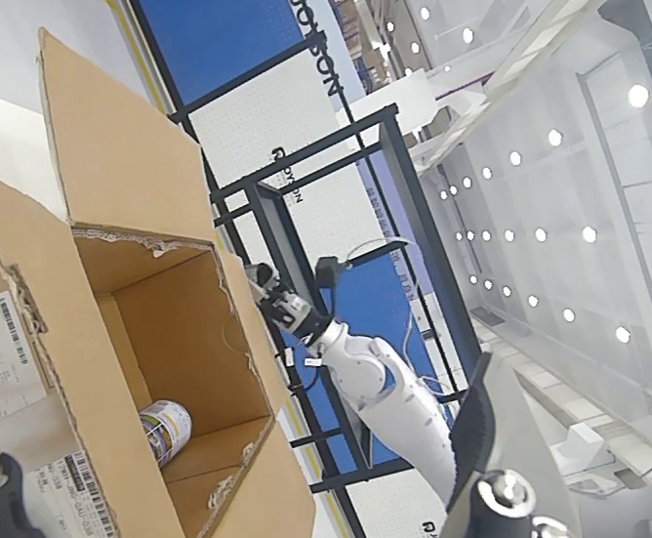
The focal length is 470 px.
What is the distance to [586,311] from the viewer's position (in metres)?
6.009

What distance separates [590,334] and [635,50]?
10.098ft

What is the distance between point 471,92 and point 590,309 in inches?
113.45

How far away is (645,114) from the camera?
15.812ft

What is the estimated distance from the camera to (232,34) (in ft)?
10.718

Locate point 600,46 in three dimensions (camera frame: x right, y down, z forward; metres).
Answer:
(2.536, -2.051, 4.926)

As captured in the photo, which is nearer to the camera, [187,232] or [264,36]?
[187,232]

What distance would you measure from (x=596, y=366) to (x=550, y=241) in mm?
1642

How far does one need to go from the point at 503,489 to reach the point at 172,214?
0.421 metres

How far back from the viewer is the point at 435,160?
21.916ft

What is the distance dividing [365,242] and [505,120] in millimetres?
3939

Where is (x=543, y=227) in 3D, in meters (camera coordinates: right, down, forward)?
(2.655, -0.483, 6.280)

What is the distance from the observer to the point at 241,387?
0.573 metres

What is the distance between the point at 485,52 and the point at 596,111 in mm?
1245

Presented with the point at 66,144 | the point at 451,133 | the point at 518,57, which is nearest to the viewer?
the point at 66,144

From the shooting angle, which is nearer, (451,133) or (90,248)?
(90,248)

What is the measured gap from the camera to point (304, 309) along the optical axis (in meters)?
0.768

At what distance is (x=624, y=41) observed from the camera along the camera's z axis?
4807mm

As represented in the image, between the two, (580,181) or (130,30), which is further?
(580,181)

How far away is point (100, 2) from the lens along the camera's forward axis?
2883mm

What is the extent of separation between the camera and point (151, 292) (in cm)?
58.5

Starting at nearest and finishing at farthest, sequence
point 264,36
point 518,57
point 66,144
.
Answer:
1. point 66,144
2. point 264,36
3. point 518,57

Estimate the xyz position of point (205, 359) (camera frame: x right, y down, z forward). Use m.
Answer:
(-0.153, 0.114, 0.577)
